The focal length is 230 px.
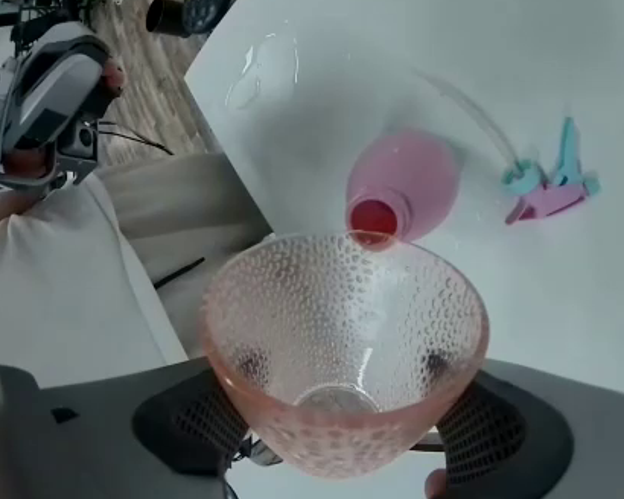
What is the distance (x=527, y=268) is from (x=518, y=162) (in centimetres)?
11.5

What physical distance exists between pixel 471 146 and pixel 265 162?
0.239 meters

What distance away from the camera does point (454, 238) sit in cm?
21.4

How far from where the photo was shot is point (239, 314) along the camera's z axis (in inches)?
3.18

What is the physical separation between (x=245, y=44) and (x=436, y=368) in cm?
36.2

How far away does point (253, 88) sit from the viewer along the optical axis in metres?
0.251

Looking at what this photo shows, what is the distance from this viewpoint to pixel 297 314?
0.325 ft

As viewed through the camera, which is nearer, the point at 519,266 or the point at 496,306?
the point at 519,266

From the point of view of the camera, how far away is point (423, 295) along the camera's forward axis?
0.273ft

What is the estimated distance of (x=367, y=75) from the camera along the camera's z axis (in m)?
0.187

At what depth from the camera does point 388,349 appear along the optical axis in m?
0.098

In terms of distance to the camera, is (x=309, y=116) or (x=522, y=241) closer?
(x=522, y=241)

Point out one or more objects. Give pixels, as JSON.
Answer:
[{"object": "clear container", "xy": [405, 183]}, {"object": "white table", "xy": [579, 22]}, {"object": "pink dimpled glass cup", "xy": [344, 346]}]

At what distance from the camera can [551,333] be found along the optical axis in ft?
0.622

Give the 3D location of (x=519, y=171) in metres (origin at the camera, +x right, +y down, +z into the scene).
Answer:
(0.175, -0.067, 0.144)

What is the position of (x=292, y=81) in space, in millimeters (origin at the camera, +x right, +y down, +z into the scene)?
(-26, -188, 225)

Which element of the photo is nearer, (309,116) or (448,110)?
(448,110)

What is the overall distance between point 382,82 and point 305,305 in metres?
0.214
